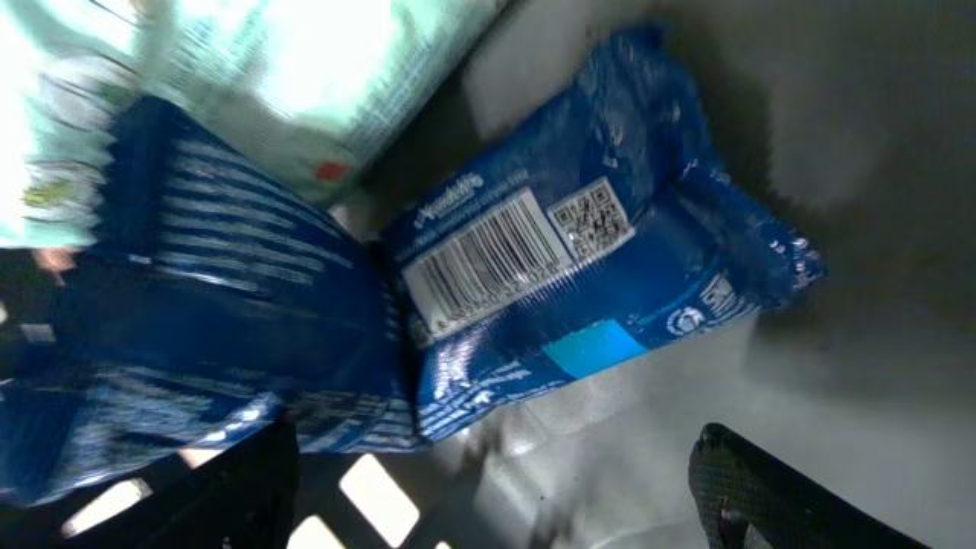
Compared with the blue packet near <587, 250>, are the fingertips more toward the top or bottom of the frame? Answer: The fingertips are nearer the bottom of the frame than the blue packet near <587, 250>.
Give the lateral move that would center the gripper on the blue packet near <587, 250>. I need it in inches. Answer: I'd say 0.7 in right.
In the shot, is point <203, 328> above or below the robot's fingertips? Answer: In the shot, point <203, 328> is above the robot's fingertips.
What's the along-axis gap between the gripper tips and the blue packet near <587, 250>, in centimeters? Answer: About 1.3 cm, forward only.
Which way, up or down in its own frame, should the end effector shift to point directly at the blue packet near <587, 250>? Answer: Go up.
